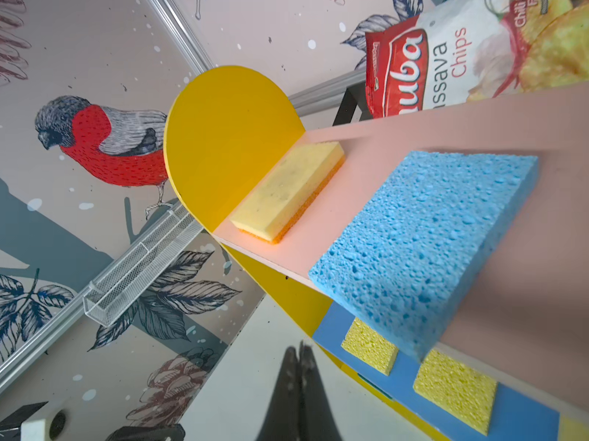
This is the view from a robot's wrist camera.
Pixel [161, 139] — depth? 0.616 metres
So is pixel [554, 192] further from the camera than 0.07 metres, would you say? yes
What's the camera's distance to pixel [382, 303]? 0.123 metres
